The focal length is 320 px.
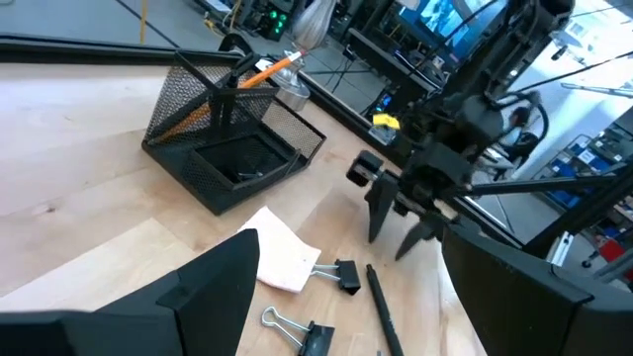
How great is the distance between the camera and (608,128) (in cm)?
347.6

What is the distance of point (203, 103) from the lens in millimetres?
285

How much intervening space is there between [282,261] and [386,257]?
159 mm

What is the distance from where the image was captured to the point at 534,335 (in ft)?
0.22

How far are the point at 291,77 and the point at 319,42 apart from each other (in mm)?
85

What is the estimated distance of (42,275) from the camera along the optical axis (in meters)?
0.18

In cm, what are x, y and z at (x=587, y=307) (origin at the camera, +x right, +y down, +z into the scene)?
(4.7, 2.2, 5.6)

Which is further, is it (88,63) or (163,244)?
(88,63)

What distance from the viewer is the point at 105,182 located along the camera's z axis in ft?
0.82

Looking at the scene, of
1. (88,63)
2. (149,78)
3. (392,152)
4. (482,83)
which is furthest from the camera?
(392,152)

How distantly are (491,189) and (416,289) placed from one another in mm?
379

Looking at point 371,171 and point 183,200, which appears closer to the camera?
point 183,200

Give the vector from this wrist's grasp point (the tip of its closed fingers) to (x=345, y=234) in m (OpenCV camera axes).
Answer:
(0.022, 0.045, 0.276)

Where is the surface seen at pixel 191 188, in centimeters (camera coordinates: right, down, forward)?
(-11.6, 0.6, 29.1)

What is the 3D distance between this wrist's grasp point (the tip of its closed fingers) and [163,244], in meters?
0.18

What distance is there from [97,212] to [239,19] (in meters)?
3.84

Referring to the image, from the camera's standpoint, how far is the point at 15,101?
0.26 meters

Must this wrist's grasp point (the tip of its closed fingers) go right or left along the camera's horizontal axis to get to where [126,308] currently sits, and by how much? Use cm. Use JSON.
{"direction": "left", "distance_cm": 4.5}

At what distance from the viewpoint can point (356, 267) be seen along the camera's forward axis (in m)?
0.35

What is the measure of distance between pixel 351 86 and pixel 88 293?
3182mm

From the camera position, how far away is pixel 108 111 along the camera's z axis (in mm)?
315

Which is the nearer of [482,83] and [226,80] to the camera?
[226,80]

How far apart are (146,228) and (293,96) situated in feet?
1.39

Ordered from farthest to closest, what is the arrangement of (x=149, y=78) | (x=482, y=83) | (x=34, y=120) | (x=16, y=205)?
1. (x=482, y=83)
2. (x=149, y=78)
3. (x=34, y=120)
4. (x=16, y=205)

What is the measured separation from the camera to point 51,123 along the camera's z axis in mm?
264

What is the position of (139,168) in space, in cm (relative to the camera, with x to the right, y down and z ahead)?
(-15.8, -1.1, 28.2)

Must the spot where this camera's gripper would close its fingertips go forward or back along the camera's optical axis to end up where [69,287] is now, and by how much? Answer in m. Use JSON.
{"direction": "forward", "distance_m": 0.072}
